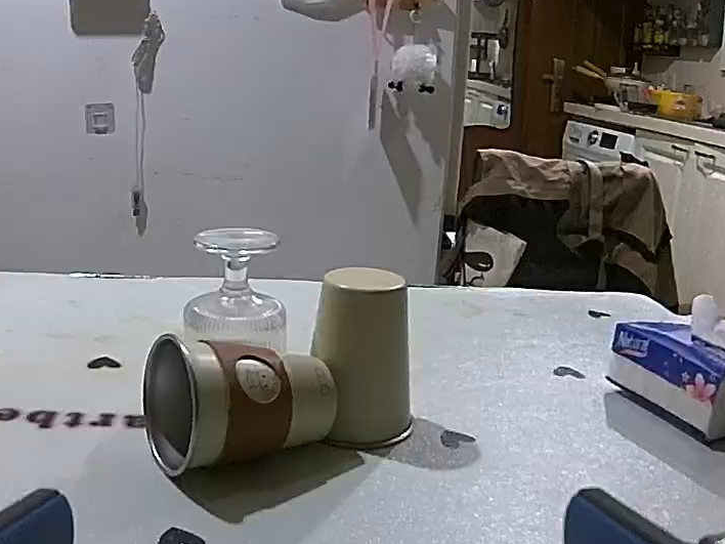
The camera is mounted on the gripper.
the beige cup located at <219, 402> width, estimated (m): 0.068
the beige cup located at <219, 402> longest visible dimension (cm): 11.7
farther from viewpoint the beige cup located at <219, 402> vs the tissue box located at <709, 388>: tissue box
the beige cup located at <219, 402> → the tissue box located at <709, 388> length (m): 0.339
